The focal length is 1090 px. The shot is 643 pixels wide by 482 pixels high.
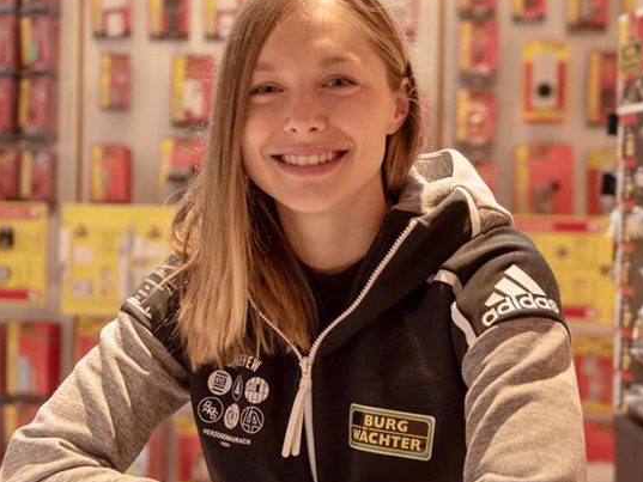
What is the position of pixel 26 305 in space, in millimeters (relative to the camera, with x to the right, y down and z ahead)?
(-1249, 274, 4672)

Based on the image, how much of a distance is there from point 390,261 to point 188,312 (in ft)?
1.12

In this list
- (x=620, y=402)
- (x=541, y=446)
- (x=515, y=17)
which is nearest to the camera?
(x=541, y=446)

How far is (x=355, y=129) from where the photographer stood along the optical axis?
1.64m

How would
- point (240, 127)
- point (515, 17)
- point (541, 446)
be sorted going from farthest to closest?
point (515, 17) > point (240, 127) > point (541, 446)

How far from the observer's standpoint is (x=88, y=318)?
4687mm

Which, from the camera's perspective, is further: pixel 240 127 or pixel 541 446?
pixel 240 127

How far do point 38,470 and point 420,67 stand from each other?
90 centimetres

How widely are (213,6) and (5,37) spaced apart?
880 millimetres

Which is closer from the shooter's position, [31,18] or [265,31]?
[265,31]

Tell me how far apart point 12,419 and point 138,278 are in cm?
81

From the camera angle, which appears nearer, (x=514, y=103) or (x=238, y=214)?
(x=238, y=214)

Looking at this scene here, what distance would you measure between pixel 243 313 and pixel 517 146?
2.97m

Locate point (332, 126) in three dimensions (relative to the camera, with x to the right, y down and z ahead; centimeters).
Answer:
(2, -17, 163)

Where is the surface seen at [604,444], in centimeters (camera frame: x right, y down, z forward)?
(114, 82, 436)

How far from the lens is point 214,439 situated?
71.0 inches

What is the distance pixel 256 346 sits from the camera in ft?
5.75

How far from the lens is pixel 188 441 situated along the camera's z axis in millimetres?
4512

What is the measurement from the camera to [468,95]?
4413 mm

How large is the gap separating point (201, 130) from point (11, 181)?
2.92m

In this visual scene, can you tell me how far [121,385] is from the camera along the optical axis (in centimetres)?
176

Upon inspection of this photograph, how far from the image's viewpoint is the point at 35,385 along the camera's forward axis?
461 cm

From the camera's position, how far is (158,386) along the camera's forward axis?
1.81 metres
